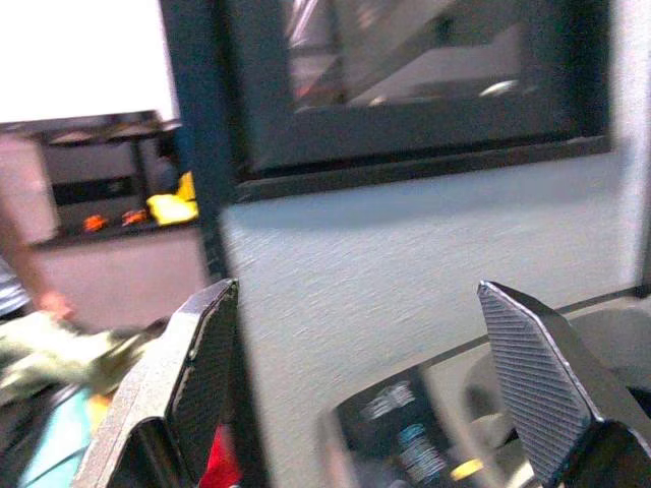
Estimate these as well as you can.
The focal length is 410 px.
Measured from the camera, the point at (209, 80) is 0.461 metres away.
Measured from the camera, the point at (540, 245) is 0.604 metres away.
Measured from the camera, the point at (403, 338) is 0.563 metres away.
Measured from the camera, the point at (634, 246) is 0.647 metres away.
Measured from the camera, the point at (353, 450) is 0.371 metres away.
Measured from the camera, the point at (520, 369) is 0.092 metres away.
